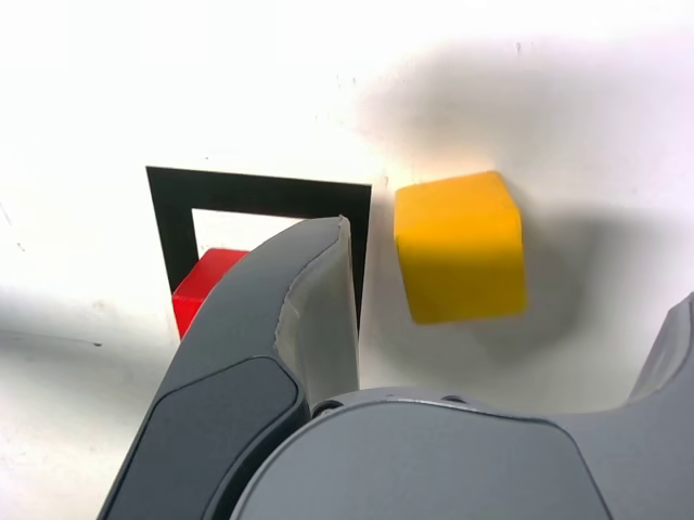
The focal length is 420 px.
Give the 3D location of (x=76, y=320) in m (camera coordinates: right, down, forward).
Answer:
(-0.150, 0.033, 0.235)

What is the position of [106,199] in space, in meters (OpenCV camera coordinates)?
(-0.109, -0.028, 0.193)

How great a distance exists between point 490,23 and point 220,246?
141 mm

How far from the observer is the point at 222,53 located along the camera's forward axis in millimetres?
154

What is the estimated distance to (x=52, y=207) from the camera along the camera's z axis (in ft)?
0.651

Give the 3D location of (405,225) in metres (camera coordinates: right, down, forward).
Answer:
(0.021, -0.012, 0.142)

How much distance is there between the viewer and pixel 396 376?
0.744 feet

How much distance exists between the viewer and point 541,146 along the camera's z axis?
0.516 ft

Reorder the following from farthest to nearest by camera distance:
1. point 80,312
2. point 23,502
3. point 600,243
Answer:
point 23,502 > point 80,312 > point 600,243

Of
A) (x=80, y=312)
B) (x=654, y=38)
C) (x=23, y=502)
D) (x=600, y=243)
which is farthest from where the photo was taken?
(x=23, y=502)

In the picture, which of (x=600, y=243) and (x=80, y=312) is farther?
(x=80, y=312)

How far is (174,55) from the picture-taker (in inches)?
6.18

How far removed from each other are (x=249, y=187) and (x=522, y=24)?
0.117m

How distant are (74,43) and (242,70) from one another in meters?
0.066

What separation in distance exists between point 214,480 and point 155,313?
18.6 centimetres

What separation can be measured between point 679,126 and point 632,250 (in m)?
0.051

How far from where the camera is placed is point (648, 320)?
190 mm

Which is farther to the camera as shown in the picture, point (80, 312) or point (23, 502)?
point (23, 502)

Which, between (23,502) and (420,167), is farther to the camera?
(23,502)

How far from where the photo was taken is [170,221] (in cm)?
19.4

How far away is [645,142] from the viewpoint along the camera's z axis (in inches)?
5.98

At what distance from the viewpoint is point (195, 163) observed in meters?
0.178

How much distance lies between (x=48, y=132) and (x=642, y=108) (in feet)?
0.764
